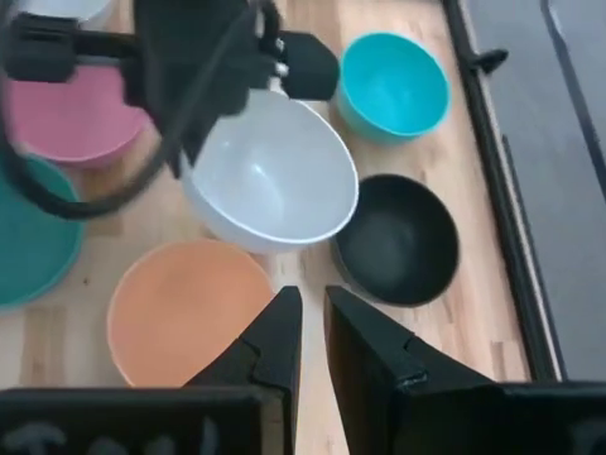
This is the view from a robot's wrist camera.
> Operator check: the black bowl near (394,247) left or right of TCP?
right
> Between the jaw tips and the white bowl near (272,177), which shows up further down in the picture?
the jaw tips
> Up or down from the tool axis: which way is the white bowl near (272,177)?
down
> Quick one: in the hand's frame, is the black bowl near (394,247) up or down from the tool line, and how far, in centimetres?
down by 13.9
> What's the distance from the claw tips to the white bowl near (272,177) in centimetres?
26.7
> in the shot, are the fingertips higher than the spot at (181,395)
yes
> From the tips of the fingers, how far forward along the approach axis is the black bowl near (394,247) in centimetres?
36.5
